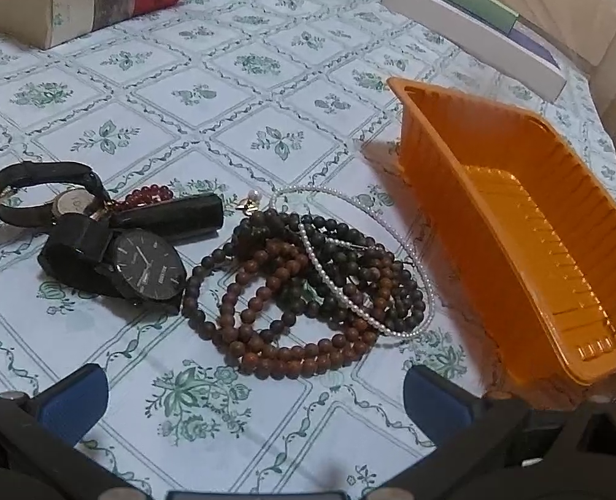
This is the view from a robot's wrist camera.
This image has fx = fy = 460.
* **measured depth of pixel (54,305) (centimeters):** 20
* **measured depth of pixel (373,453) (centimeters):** 20
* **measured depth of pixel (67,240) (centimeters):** 19
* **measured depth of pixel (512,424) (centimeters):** 8
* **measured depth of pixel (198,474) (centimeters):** 17
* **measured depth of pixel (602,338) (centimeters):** 32
